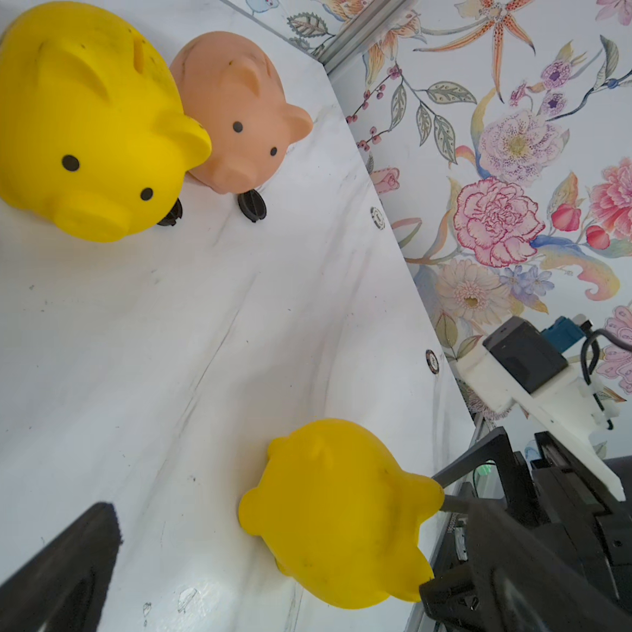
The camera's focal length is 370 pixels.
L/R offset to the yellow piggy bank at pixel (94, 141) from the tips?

Left 9.3 centimeters

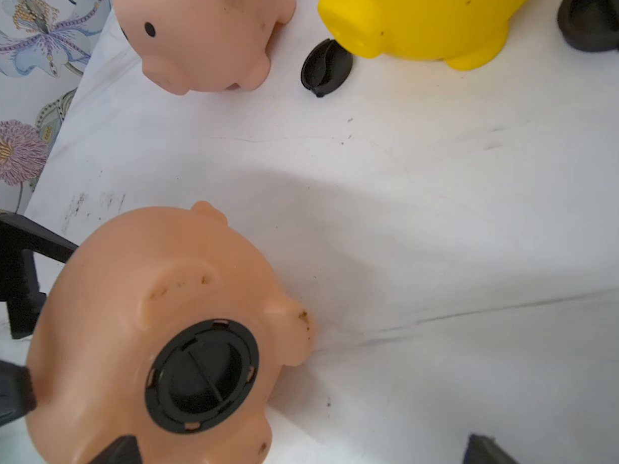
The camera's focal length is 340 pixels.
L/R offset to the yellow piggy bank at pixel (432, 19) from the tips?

Right 4.9 centimeters

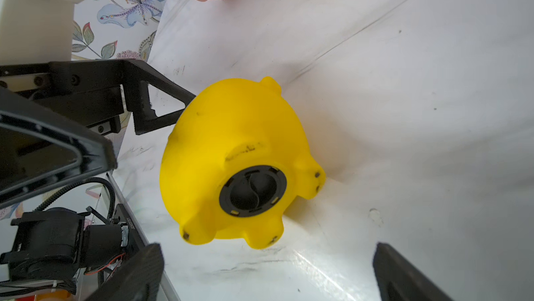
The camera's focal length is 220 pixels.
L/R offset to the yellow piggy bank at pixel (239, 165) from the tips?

Left 1.6 centimeters

